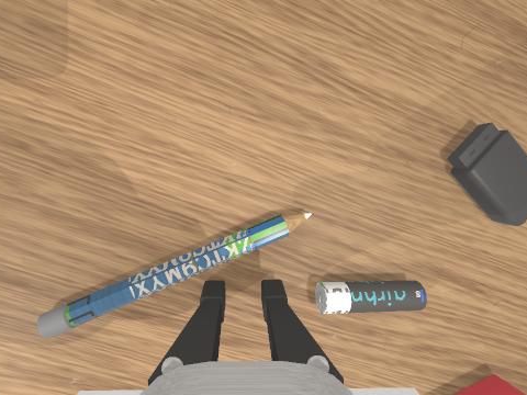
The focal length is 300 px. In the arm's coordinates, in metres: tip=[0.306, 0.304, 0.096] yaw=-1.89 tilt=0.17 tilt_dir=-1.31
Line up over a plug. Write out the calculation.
Plug: pixel (499, 175)
Where the gripper would land: (242, 288)
Offset right in the image ≈ 0.123 m
Offset up in the image ≈ 0.051 m
Image right, in the arm's axes = (cos(yaw), sin(yaw)) = (cos(-1.89), sin(-1.89)) = (-0.314, -0.949)
Image up, in the arm's axes = (-sin(yaw), cos(yaw)) = (0.949, -0.314)
Move = offset right × image right + offset up × image up = 0.123 × (-0.314, -0.949) + 0.051 × (0.949, -0.314) = (0.010, -0.133) m
Target = tip + move = (0.306, 0.304) + (0.010, -0.133) = (0.316, 0.171) m
Length of the move = √(0.010² + (-0.133)²) = 0.133 m
Lined up already (within 0.02 m)? 0.133 ≥ 0.02, so no
